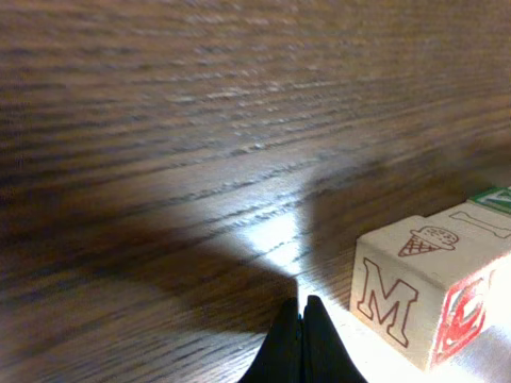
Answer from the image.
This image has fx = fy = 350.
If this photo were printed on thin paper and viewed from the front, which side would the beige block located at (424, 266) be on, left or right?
right
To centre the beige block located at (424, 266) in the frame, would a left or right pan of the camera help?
right
